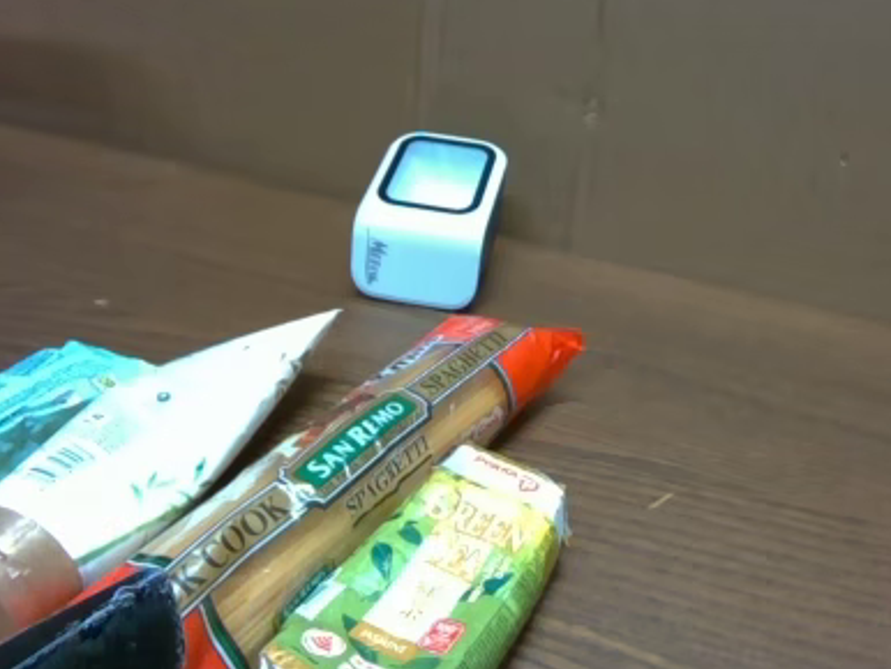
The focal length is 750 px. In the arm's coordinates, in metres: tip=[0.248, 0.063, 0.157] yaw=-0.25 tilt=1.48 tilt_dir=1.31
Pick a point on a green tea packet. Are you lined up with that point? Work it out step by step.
Green tea packet: at (388, 649)
Spot straight below the gripper: below the image
Error right in the image ≈ -0.033 m
Error up in the image ≈ 0.099 m
Image right, in the arm's axes = (cos(yaw), sin(yaw)) = (cos(-0.25), sin(-0.25)) = (0.969, -0.247)
Image up, in the arm's axes = (-sin(yaw), cos(yaw)) = (0.247, 0.969)
Move = error right * image right + error up * image up = -0.033 * (0.969, -0.247) + 0.099 * (0.247, 0.969) = (-0.008, 0.104) m
Target = tip + move = (0.248, 0.063) + (-0.008, 0.104) = (0.240, 0.167) m
Distance to move = sqrt((-0.008)^2 + 0.104^2) = 0.104 m
Lined up (within 0.02 m)? 0.104 >= 0.02, so no
